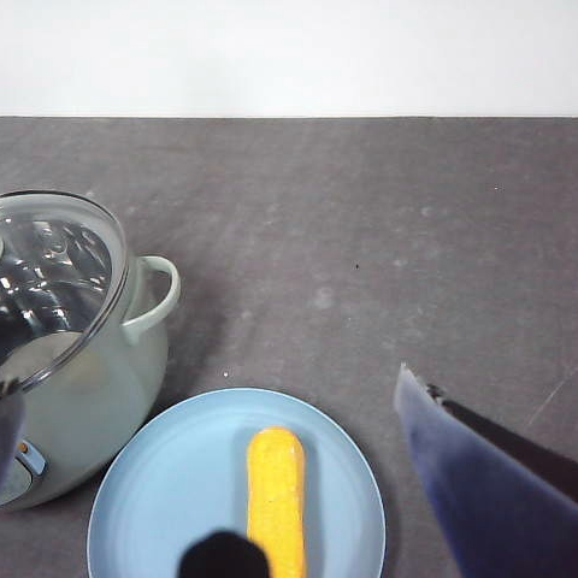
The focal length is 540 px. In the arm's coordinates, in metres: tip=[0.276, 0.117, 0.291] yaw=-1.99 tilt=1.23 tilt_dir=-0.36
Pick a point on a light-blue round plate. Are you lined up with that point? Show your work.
Light-blue round plate: at (171, 483)
Going straight down, the gripper lands: below the picture
Error right in the picture ≈ -0.072 m
Error up in the picture ≈ 0.128 m
Picture right, in the arm's axes = (cos(yaw), sin(yaw)) = (cos(-1.99), sin(-1.99)) = (-0.407, -0.913)
Picture up, in the arm's axes = (-sin(yaw), cos(yaw)) = (0.913, -0.407)
Move = error right × picture right + error up × picture up = -0.072 × (-0.407, -0.913) + 0.128 × (0.913, -0.407) = (0.146, 0.014) m
Goal = tip + move = (0.276, 0.117) + (0.146, 0.014) = (0.422, 0.131) m
Distance to move = √(0.146² + 0.014²) = 0.147 m
Lined up (within 0.02 m)? 0.147 ≥ 0.02, so no
